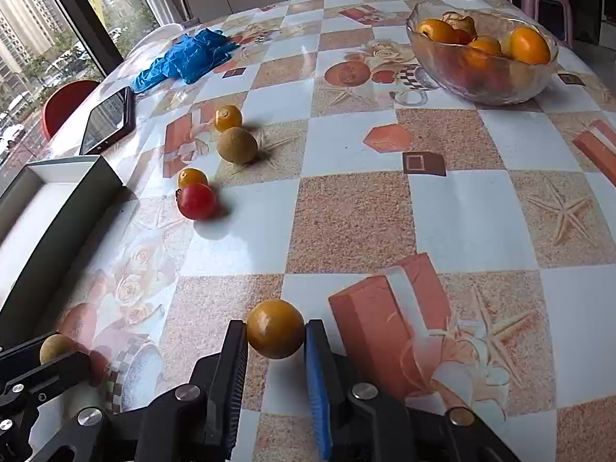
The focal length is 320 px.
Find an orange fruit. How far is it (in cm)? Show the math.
Pixel: (276, 328)
Endpoints: (246, 329), (304, 329)
Span in the image = 304 - 246 = 58 px
Actual span ~ 2.1 cm
Distance = focal length * actual span / span in the image = 320 * 2.1 / 58 = 11.6 cm
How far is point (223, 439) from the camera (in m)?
0.07
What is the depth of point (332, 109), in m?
0.23
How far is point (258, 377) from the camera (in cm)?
13.2
